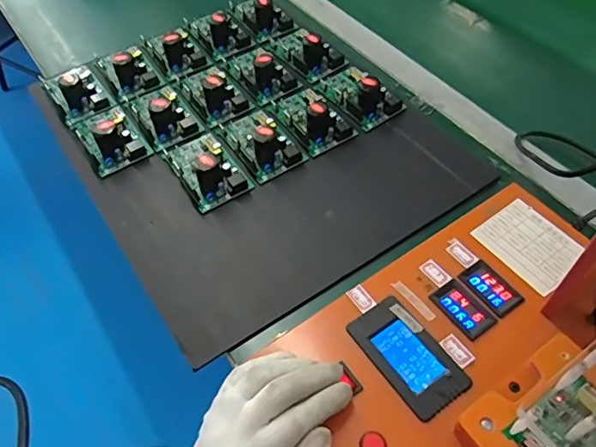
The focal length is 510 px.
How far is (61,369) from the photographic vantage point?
1.916 m

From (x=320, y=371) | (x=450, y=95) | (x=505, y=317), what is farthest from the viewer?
(x=450, y=95)

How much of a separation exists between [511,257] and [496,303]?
50 millimetres

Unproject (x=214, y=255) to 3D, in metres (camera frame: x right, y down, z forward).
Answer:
(-0.093, 0.036, 0.563)

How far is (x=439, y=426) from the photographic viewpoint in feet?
1.161

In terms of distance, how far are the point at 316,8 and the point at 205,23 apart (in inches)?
7.40

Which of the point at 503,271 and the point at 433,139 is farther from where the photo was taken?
the point at 433,139

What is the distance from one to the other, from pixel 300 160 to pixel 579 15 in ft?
2.368

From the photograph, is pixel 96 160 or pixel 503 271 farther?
pixel 96 160

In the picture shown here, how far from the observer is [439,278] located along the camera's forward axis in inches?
16.74

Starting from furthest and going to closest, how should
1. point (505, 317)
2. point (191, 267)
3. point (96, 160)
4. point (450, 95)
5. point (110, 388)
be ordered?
1. point (110, 388)
2. point (450, 95)
3. point (96, 160)
4. point (191, 267)
5. point (505, 317)

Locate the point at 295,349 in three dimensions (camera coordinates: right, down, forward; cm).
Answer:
(-0.2, 9.7, 39.2)

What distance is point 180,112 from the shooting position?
67.5 cm

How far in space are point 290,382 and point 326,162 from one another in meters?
0.349

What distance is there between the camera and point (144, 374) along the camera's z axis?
189.8cm

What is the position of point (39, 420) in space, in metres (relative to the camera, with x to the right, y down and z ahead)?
(-0.976, 0.744, 1.911)

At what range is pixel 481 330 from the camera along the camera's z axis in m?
0.396

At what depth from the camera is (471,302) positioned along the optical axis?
411mm

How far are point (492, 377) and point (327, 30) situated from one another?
620 mm

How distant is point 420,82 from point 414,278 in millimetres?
396

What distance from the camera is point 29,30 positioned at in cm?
85.0

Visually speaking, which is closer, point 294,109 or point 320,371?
point 320,371

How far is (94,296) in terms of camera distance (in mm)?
1919
